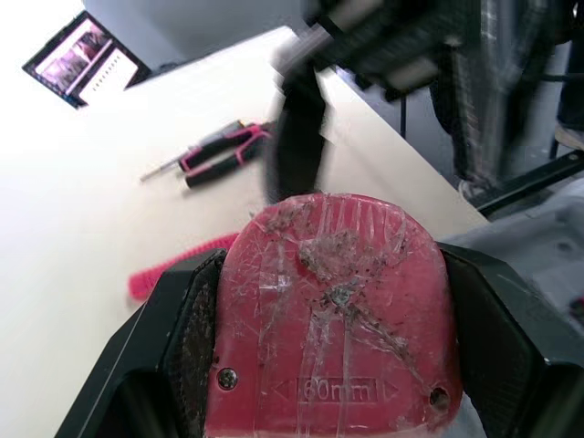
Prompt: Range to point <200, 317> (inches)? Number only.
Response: 3.1

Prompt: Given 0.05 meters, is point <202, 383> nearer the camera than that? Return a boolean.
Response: False

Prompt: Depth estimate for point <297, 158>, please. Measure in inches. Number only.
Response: 5.6

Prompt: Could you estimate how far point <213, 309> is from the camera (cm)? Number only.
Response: 8.6

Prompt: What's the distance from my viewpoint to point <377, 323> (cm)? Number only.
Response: 8.0

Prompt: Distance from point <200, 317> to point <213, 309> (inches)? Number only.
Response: 0.3

